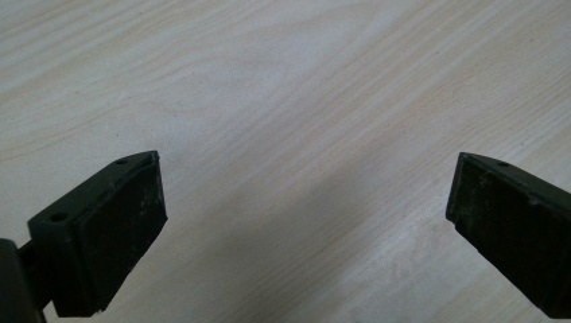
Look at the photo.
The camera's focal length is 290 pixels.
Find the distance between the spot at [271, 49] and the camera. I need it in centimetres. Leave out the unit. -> 14.2
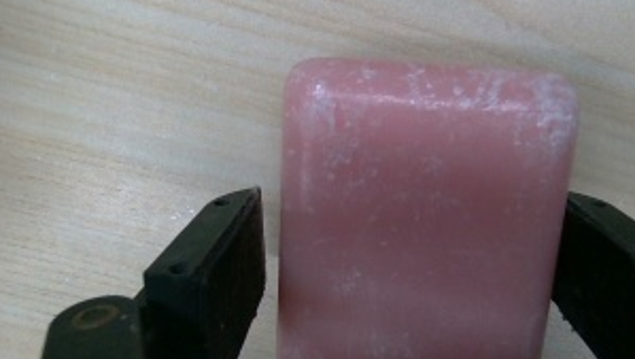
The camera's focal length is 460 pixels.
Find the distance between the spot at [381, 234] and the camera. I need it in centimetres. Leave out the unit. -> 7.3
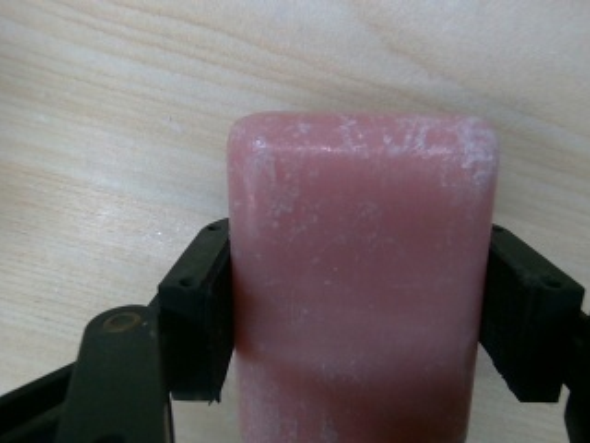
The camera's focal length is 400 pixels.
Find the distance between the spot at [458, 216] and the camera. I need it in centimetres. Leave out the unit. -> 6.9
